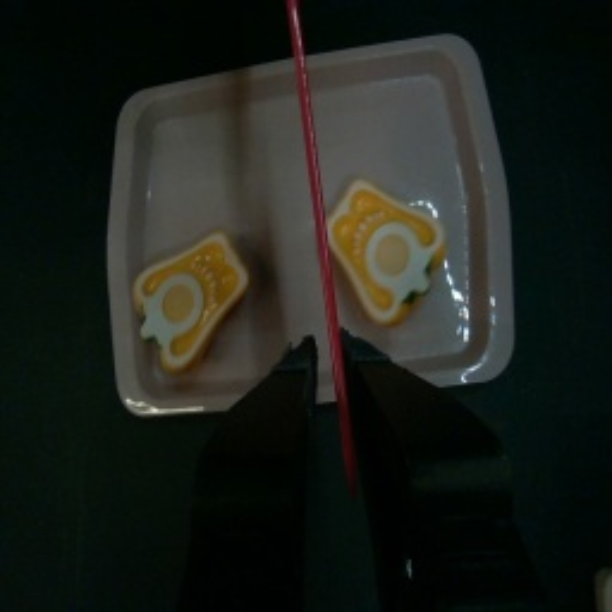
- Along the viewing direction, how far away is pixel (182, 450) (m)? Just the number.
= 0.203
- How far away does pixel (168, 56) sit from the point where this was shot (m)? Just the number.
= 0.251
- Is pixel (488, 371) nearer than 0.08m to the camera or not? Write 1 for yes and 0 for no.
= 0
